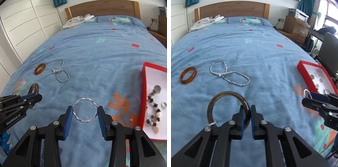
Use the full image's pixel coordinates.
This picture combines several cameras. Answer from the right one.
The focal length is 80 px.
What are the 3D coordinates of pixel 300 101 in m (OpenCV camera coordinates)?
(0.141, 0.053, 0.205)

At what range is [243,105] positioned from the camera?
112 millimetres

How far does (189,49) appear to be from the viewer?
32.0cm

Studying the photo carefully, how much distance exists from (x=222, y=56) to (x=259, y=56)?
0.495 feet

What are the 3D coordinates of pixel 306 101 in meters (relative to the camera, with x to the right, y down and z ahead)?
(0.099, 0.032, 0.124)

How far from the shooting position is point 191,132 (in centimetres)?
11.6

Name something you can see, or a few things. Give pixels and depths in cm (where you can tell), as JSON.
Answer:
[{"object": "dark brown translucent bangle", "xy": [218, 97]}, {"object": "blue patterned bedspread", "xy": [262, 51], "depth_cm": 35.3}, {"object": "figure-eight", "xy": [229, 75], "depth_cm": 22.8}]

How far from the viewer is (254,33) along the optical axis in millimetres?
563

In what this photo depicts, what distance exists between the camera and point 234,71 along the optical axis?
240 mm

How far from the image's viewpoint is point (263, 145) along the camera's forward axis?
5.09 inches

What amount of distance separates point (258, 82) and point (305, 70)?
0.662 ft

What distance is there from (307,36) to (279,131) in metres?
2.11

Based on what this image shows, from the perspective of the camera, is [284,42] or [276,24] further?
[276,24]

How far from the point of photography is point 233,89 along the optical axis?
204 millimetres

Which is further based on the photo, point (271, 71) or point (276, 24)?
point (276, 24)

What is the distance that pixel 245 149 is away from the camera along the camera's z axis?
120 mm

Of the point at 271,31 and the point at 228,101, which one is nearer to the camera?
the point at 228,101

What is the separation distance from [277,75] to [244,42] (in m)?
0.29
